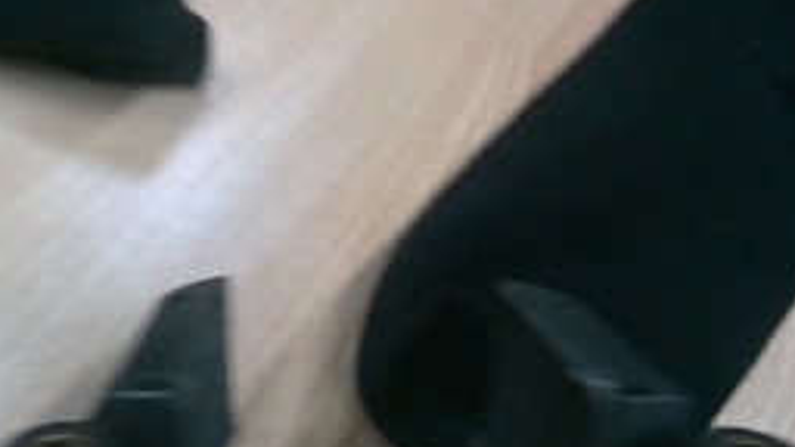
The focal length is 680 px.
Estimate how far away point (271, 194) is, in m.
0.140
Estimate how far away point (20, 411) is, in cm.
11.2
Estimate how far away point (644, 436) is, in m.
0.072
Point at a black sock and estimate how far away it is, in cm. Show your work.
Pixel: (666, 197)
Edge pixels: (540, 97), (779, 318)
Size in the image = √((779 − 540)² + (318 − 97)²) = 326 px
True size ≈ 7.4 cm
Distance = focal length × true size / size in the image = 680 × 7.4 / 326 = 15.4 cm
